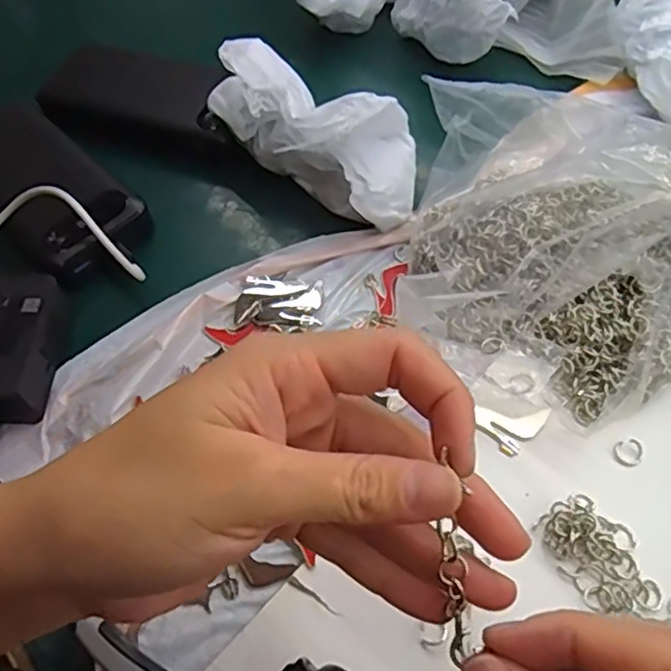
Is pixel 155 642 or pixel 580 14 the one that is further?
pixel 580 14

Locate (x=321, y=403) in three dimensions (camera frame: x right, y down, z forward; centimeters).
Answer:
(-0.4, 2.0, 18.6)

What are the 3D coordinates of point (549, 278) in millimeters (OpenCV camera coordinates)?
(117, -31, 350)

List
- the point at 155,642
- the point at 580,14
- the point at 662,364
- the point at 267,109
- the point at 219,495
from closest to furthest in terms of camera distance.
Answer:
the point at 219,495, the point at 155,642, the point at 662,364, the point at 267,109, the point at 580,14

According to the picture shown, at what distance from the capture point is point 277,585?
0.297 meters

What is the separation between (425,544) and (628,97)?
1.248 feet

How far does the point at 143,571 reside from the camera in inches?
6.26

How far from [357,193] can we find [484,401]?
137 millimetres

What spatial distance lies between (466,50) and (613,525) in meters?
0.349

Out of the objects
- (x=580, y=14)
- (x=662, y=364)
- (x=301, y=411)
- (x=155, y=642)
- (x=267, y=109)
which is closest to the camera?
(x=301, y=411)

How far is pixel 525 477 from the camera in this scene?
1.045ft

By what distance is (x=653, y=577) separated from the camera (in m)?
0.290

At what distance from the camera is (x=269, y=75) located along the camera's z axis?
1.265 feet

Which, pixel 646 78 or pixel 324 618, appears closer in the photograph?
pixel 324 618

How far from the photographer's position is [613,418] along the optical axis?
1.078 feet

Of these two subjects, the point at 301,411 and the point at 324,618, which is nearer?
the point at 301,411

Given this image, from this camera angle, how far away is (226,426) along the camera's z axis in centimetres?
16.7

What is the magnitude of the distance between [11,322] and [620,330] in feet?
1.067

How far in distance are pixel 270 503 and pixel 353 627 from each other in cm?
15.4

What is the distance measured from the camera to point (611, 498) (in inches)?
12.30

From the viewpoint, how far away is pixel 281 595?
0.293 meters

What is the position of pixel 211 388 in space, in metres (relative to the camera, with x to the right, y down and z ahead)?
(-0.033, 0.014, 0.172)

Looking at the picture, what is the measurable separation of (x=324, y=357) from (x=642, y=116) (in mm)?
366
